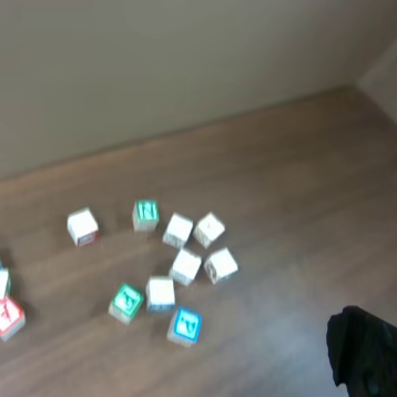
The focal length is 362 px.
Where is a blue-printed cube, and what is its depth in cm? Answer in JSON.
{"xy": [186, 324], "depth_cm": 42.0}
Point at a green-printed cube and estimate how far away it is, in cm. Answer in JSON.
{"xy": [145, 214], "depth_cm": 49.1}
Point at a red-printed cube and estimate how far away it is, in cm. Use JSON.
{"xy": [82, 226], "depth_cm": 45.9}
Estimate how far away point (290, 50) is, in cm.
60.0
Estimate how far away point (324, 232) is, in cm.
58.1
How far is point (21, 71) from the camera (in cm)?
37.4
